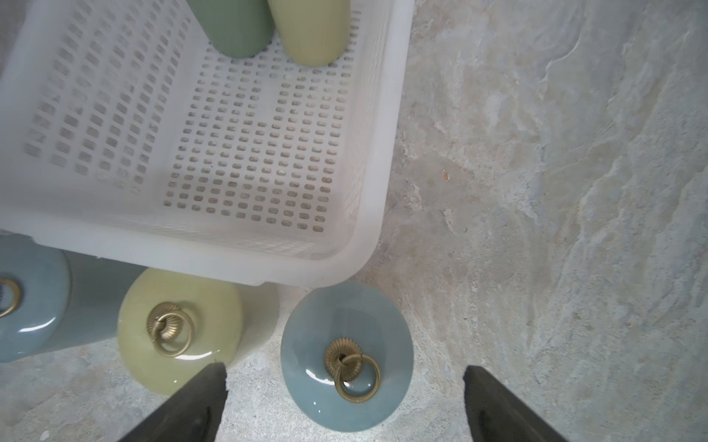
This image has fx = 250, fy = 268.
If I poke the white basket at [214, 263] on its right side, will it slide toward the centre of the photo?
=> no
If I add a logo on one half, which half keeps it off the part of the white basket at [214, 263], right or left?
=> right
